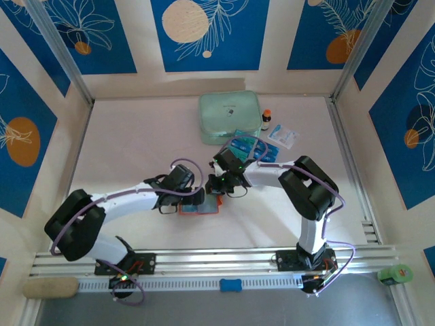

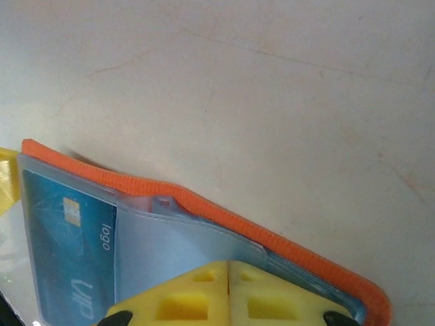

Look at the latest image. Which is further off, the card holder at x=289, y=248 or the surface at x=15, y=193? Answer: The surface at x=15, y=193
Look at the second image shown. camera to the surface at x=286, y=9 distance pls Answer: 0.072m
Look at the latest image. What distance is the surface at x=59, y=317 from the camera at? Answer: 0.152m
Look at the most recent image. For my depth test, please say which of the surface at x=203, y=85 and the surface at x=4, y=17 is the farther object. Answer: The surface at x=4, y=17
